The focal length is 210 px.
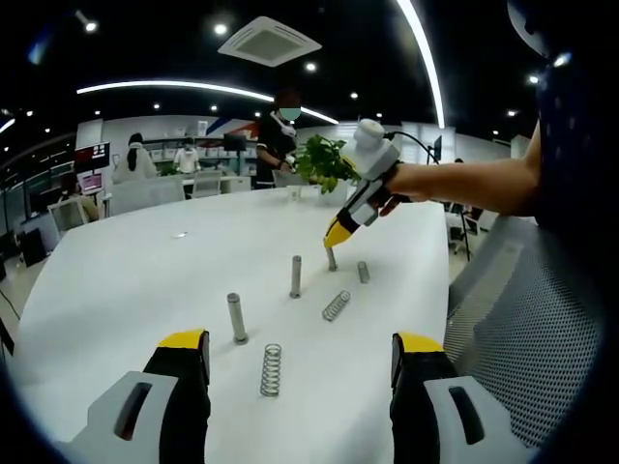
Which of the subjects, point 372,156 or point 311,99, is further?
point 311,99

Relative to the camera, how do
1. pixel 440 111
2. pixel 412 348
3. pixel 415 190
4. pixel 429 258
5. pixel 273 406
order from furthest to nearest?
pixel 440 111 → pixel 429 258 → pixel 415 190 → pixel 273 406 → pixel 412 348

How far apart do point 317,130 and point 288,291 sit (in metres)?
5.765

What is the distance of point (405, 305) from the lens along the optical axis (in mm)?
257

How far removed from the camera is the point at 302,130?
207.45 inches

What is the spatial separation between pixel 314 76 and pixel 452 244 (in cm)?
399.7

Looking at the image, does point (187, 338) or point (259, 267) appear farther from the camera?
point (259, 267)

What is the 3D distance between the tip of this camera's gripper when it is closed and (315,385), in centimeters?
7.7

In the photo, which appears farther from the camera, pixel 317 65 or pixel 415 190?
pixel 317 65

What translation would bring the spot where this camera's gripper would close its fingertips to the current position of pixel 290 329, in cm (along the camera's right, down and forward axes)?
(-2.1, 4.3, 9.9)

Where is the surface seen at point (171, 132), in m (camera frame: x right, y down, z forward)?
(-2.960, -2.330, 3.318)

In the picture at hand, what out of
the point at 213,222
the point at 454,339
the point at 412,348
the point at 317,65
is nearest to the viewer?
the point at 412,348

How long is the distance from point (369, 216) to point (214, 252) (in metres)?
0.307

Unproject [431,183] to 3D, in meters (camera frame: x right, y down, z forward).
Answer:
(0.180, -0.080, 0.246)

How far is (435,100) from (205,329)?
15.120 ft

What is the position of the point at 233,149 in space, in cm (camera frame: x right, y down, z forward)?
(-132.7, -163.2, 330.1)

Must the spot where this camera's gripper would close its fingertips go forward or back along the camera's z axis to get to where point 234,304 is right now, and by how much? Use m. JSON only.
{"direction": "forward", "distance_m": 0.053}

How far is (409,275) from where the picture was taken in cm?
34.2

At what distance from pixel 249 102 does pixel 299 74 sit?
149.1 centimetres

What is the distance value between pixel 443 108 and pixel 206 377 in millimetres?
5009

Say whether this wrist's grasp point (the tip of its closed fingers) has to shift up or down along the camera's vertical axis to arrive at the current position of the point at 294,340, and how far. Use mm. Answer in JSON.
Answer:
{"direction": "down", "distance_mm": 50}

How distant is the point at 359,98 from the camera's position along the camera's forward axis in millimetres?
3632

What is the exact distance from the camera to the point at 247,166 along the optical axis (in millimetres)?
3977

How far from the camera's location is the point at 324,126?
503.1 cm

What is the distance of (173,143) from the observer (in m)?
3.404

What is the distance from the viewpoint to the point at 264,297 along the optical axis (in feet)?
0.884

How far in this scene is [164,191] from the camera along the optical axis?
101.0cm
